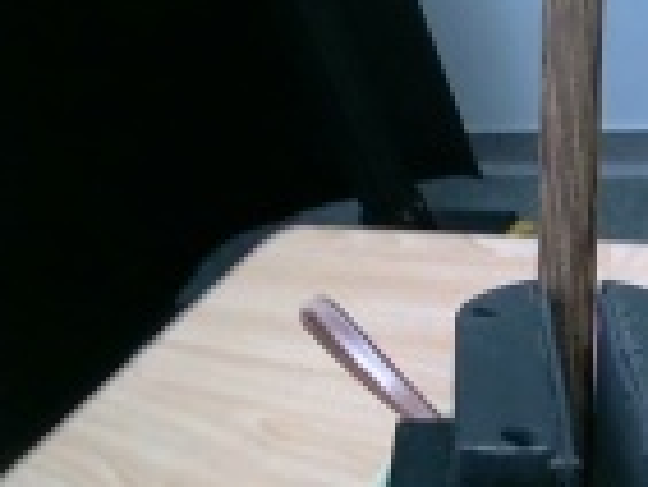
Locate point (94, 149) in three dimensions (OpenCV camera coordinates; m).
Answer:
(-0.348, -0.144, 1.646)

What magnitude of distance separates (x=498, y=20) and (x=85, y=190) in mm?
788

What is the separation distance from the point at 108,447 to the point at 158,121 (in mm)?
1153

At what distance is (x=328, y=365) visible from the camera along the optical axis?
58.6 centimetres

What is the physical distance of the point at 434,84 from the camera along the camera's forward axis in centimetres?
174.6

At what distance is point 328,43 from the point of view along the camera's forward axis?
1.649 meters

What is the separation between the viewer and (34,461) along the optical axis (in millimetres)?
639

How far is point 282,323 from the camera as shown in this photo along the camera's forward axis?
648 mm

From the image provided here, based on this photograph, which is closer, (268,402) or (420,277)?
(268,402)

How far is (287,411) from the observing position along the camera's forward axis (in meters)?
0.563

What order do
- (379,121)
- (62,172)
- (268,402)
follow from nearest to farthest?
1. (268,402)
2. (62,172)
3. (379,121)

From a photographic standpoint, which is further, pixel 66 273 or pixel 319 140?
pixel 319 140

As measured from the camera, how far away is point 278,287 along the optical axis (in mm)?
695

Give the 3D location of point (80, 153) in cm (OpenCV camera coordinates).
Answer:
(-36.6, -13.6, 163.2)

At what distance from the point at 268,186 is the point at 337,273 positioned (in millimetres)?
1222

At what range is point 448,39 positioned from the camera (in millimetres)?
1939

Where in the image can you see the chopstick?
[572, 29]

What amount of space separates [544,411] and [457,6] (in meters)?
1.868
